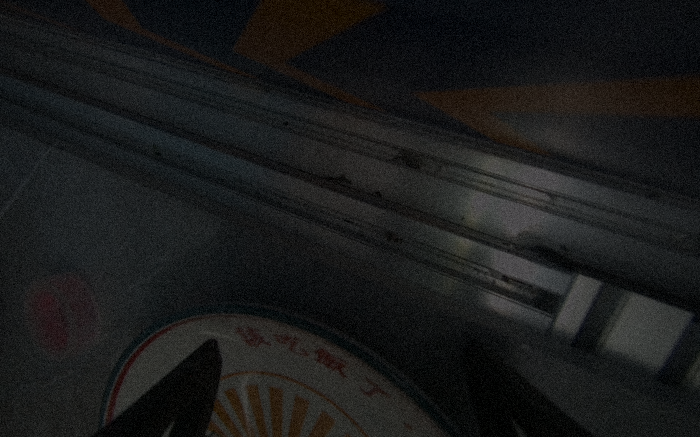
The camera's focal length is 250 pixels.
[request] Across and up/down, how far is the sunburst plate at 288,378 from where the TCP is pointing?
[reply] 2.2cm left, then 2.0cm down
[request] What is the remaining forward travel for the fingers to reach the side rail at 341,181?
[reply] 5.7cm
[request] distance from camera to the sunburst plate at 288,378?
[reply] 10.6cm
